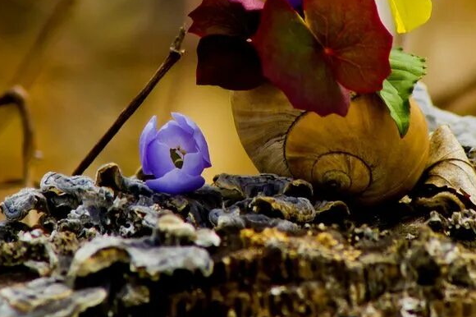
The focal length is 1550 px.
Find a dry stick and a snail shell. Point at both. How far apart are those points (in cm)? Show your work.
Dry stick: at (135, 103), depth ≈ 27.9 cm
Snail shell: at (332, 144), depth ≈ 26.3 cm
Offset across the image ≈ 3.6 cm
Depth offset = 27.9 − 26.3 = 1.6 cm
Total distance = √(offset across the image² + depth offset²) = √(3.6² + 1.6²) = 3.9 cm
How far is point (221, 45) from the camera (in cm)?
26.5
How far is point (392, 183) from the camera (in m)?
0.269
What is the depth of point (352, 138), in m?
0.262
